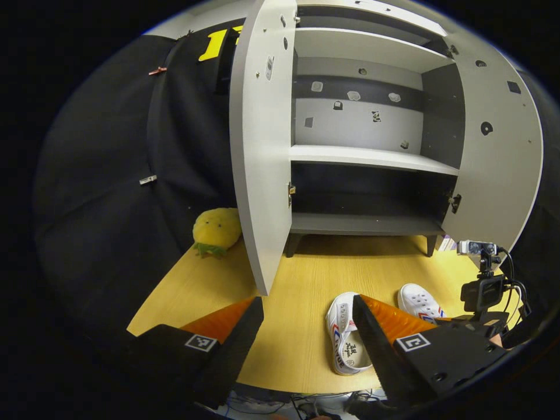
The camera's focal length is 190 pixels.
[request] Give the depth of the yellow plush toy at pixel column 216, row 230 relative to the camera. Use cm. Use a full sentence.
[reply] From where the picture was taken, the yellow plush toy at pixel column 216, row 230 is about 53.0 cm away.
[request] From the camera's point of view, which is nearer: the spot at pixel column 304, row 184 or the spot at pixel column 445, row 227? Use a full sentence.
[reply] For the spot at pixel column 304, row 184 versus the spot at pixel column 445, row 227, closer to the camera is the spot at pixel column 445, row 227.
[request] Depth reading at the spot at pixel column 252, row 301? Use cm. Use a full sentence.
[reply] The spot at pixel column 252, row 301 appears at a camera distance of 13.9 cm.
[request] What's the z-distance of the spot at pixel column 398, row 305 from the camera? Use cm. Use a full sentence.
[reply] The camera is separated from the spot at pixel column 398, row 305 by 29.7 cm.
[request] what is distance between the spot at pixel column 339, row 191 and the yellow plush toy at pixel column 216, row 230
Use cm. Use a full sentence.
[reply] Measured point to point, the spot at pixel column 339, row 191 and the yellow plush toy at pixel column 216, row 230 are 46.5 cm apart.
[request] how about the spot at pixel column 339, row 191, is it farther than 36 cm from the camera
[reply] yes
